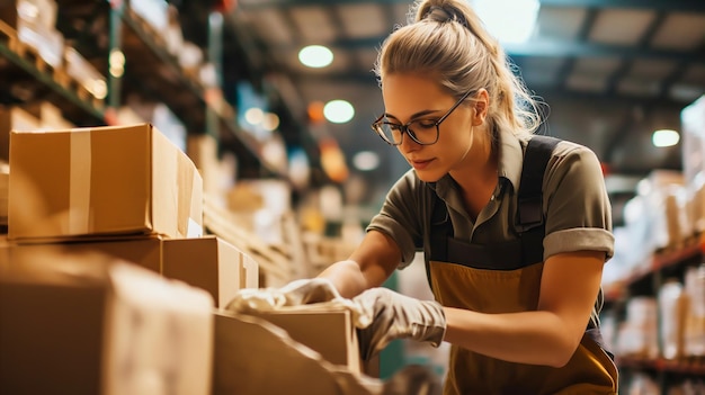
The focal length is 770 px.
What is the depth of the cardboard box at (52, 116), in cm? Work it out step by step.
Edge pixels: (22, 106), (75, 127)
Real size ≈ 25.3 cm
Size in pixels = √((75 - 22)² + (127 - 106)²) = 57 px
Depth = focal length · real size / size in pixels = 770 · 25.3 / 57 = 341.8 cm
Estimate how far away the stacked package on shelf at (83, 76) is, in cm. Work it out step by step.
Edge pixels: (63, 54), (107, 94)
Real size ≈ 29.8 cm
Size in pixels = √((107 - 63)² + (94 - 54)²) = 59 px
Depth = focal length · real size / size in pixels = 770 · 29.8 / 59 = 388.9 cm
